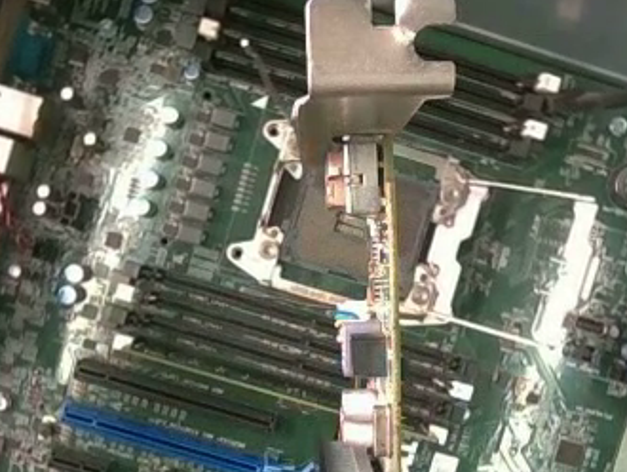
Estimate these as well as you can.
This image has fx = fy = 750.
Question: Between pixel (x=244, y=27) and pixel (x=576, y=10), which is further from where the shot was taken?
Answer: Pixel (x=244, y=27).

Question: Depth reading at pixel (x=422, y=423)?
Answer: 32.1cm.

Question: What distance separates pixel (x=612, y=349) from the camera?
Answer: 33.0cm.

